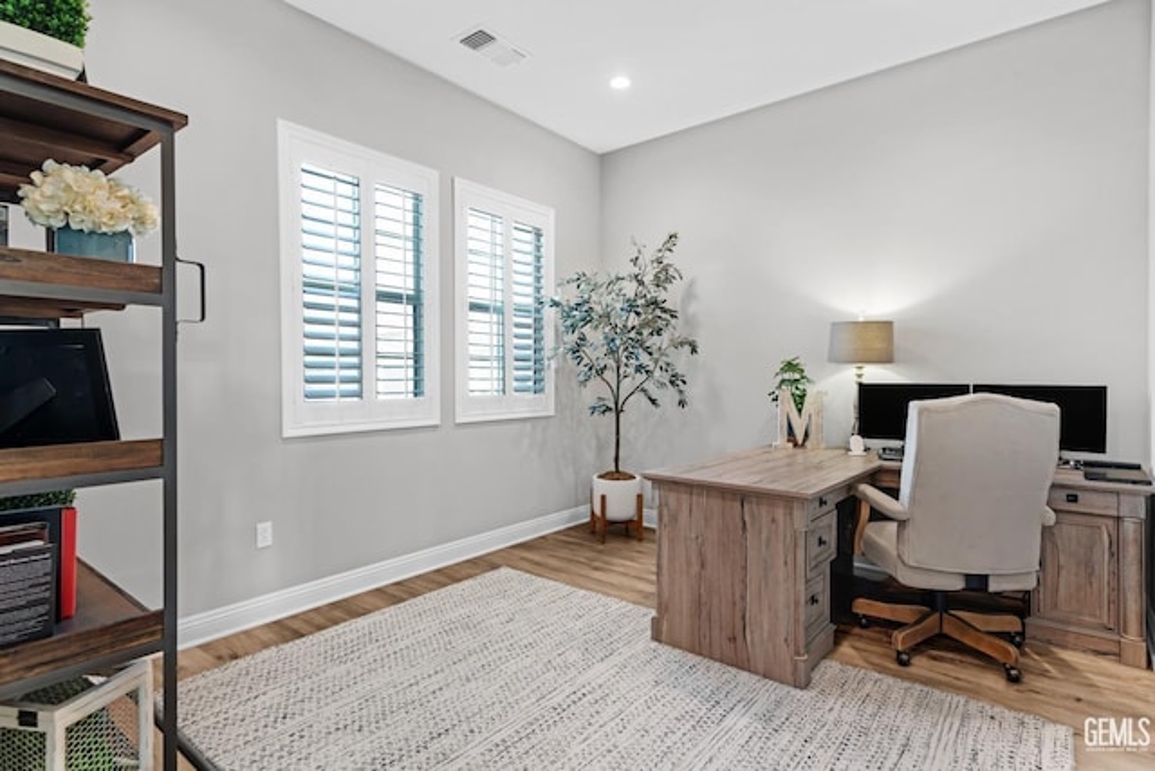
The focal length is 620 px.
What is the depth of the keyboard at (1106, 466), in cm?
298.9
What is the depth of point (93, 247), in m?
1.47
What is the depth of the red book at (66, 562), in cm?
149.3
